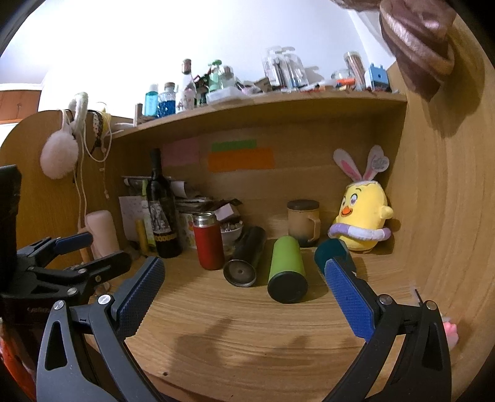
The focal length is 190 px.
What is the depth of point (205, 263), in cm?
41.8
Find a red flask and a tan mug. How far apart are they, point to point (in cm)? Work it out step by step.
Red flask: at (208, 239), depth ≈ 40.3 cm
Tan mug: at (303, 221), depth ≈ 47.1 cm
Offset in the image plane ≈ 23.0 cm
Depth offset = 47.1 − 40.3 = 6.8 cm
Total distance = √(offset in the image plane² + depth offset²) = √(23.0² + 6.8²) = 24.0 cm
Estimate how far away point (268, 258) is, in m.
0.456
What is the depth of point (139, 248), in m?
0.541
